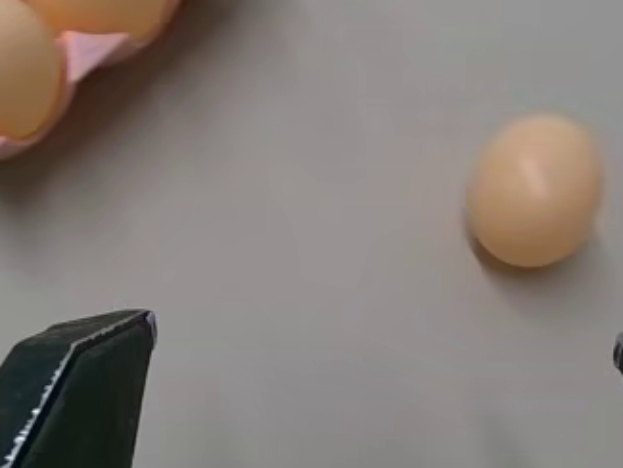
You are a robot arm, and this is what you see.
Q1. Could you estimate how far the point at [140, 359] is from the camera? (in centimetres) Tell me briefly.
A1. Roughly 9.8 centimetres.

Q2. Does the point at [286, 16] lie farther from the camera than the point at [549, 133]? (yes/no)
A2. Yes.

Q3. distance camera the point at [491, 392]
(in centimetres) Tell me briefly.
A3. Close to 19.4 centimetres.

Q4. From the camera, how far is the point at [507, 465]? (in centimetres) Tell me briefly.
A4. It's roughly 18.1 centimetres from the lens.

